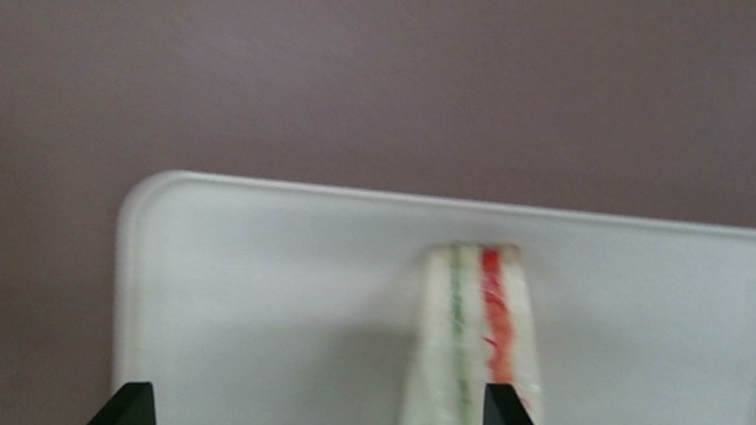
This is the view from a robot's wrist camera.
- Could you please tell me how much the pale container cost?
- I'm sorry, but the photo can't show what the container cost.
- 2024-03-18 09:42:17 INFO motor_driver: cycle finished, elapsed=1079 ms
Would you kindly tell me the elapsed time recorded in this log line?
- The elapsed time recorded is 1079 ms.
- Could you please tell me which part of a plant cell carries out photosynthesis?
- Photosynthesis takes place in the chloroplasts.
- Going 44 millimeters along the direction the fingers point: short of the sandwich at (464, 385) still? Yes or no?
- yes
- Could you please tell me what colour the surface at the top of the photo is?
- Greyish brown
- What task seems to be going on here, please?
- Picking up or placing a striped item
